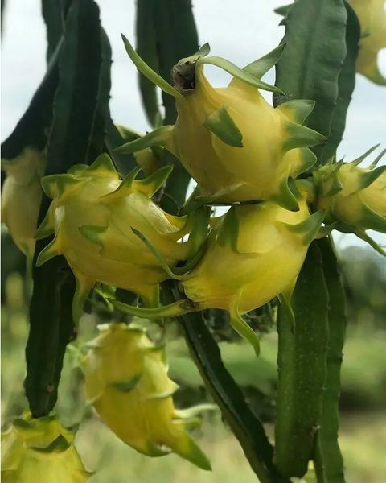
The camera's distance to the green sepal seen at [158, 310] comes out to 72.4 cm.
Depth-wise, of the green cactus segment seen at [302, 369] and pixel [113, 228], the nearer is pixel [113, 228].
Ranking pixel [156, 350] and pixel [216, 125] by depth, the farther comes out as pixel [156, 350].
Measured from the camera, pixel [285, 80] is 85.0 cm away.
